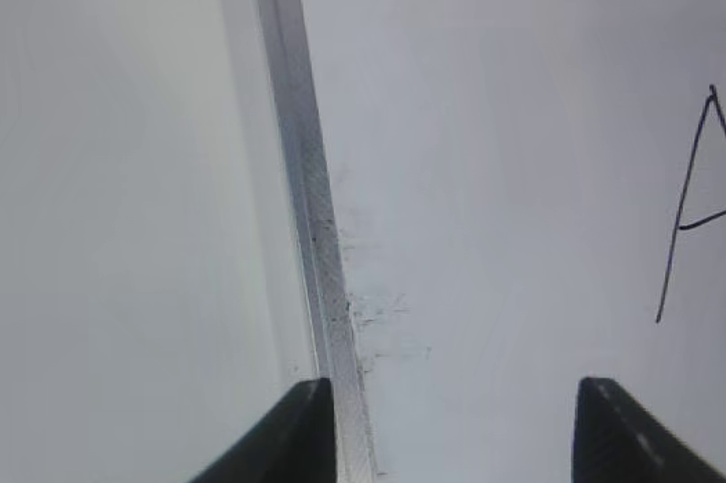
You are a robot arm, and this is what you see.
To grab the angular capital letter @ (714,204), do I steer left or right?
Relative to my fingers, the angular capital letter @ (714,204) is on my right.
How much more must the gripper move forward for its fingers to be level with the angular capital letter @ (714,204)?
Measured along the approach axis, the fingertips are short of the angular capital letter @ (714,204) by 207 mm.
